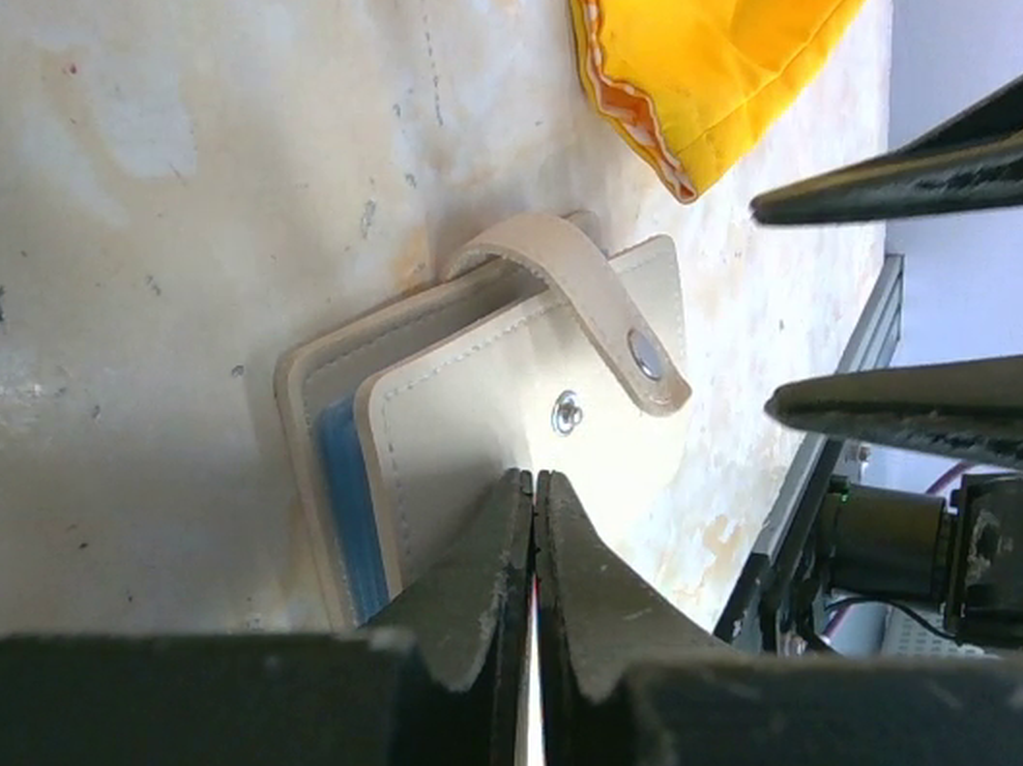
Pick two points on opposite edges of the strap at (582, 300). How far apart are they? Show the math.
True size ≈ 4.3 cm
Endpoints: (481, 233), (676, 363)
Apparent size = √((676 - 481)² + (363 - 233)²) = 234 px
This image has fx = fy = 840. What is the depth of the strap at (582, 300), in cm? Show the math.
Depth = focal length × true size / apparent size = 840 × 4.3 / 234 = 15.4 cm
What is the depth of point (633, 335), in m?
0.150
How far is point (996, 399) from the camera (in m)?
0.129
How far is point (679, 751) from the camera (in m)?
0.031
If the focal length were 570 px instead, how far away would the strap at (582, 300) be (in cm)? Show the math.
Depth = focal length × true size / apparent size = 570 × 4.3 / 234 = 10.5 cm
